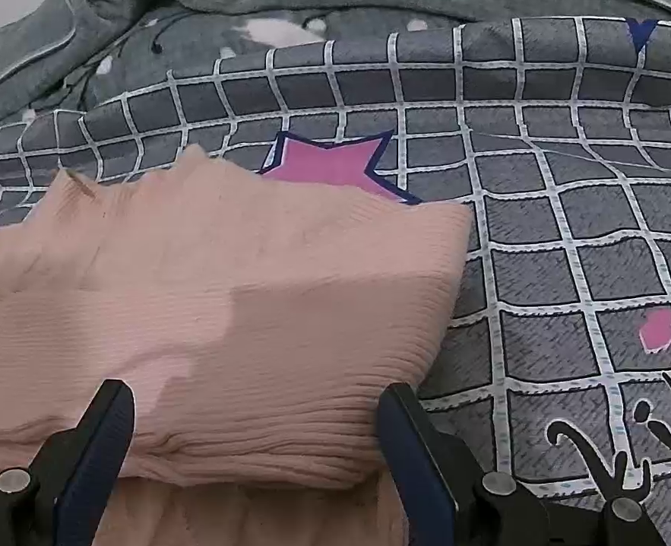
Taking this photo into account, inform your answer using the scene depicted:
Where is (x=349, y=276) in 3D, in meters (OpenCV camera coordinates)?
(0.005, 0.001, 0.183)

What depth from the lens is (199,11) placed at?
0.346 m

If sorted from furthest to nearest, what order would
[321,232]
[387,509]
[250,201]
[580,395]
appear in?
1. [250,201]
2. [321,232]
3. [580,395]
4. [387,509]

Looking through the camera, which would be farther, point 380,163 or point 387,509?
point 380,163

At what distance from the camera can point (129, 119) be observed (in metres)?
0.337

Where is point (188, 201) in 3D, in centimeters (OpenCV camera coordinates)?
(-8.3, -4.1, 25.7)

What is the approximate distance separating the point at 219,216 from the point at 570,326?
0.590 feet

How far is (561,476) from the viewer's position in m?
0.119

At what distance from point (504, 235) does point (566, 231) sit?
0.031m

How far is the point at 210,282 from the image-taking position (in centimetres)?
20.0

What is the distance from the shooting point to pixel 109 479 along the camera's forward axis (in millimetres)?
85

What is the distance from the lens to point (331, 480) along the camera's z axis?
0.120m

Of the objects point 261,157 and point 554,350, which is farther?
point 261,157

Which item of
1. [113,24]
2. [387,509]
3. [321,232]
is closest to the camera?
[387,509]

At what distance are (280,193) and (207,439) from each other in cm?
16.0

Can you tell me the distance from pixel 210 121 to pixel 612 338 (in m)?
0.313

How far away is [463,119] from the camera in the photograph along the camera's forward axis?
1.003 feet

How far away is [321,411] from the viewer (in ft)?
0.426

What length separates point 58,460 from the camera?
0.073 metres

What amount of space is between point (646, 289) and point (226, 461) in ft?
0.581

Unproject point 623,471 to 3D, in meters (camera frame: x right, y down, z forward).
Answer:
(0.090, 0.059, 0.114)

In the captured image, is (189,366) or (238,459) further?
(189,366)

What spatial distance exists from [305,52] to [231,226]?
0.143 metres
